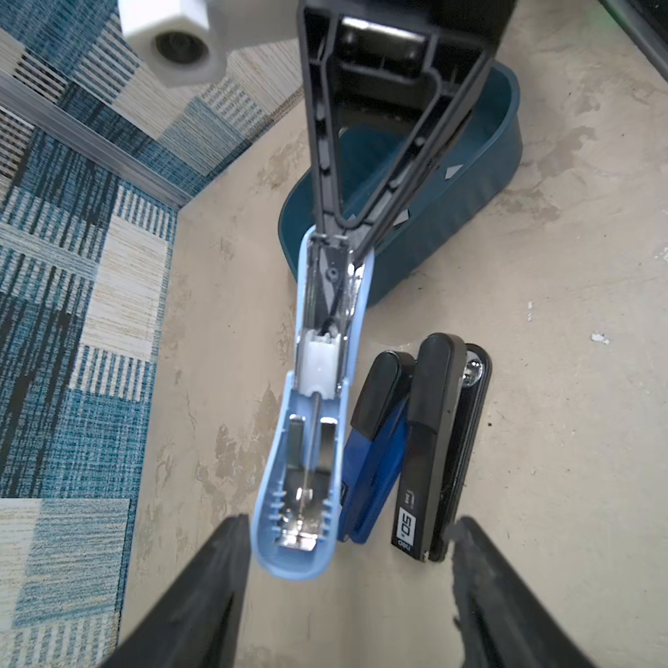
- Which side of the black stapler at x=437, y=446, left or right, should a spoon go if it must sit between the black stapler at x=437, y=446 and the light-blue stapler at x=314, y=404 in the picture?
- Left.
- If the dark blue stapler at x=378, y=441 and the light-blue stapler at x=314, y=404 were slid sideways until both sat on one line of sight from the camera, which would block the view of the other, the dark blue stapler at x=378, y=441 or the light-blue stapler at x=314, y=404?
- The light-blue stapler.
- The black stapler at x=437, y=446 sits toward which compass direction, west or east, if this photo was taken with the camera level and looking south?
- West.
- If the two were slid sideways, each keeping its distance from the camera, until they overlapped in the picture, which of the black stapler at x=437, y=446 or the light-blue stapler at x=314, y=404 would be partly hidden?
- The black stapler.
